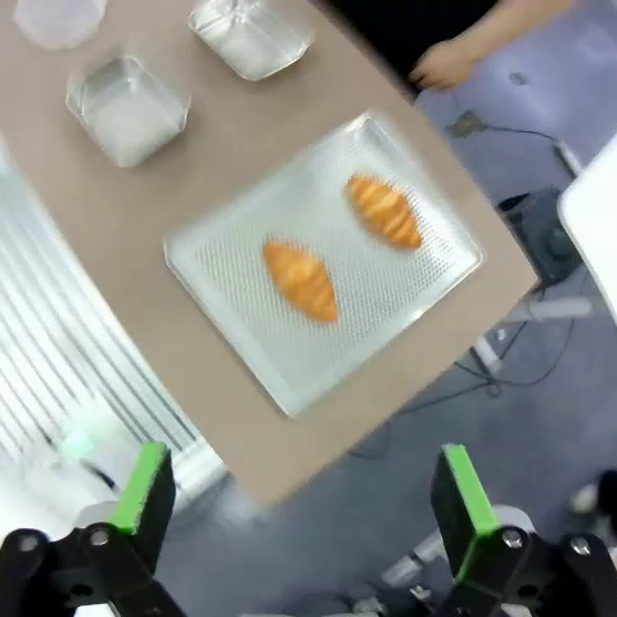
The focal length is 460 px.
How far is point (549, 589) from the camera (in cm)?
8.5
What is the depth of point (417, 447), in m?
1.647
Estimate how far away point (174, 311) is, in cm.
63.1
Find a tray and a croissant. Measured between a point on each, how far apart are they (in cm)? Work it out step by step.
Tray: at (298, 356), depth ≈ 66.0 cm
Croissant: at (384, 208), depth ≈ 65.2 cm
Difference in the image plane ≈ 24.6 cm
Depth difference = 66.0 - 65.2 = 0.8 cm
Straight-line distance = sqrt(difference in the image plane^2 + depth difference^2) = sqrt(24.6^2 + 0.8^2) = 24.6 cm
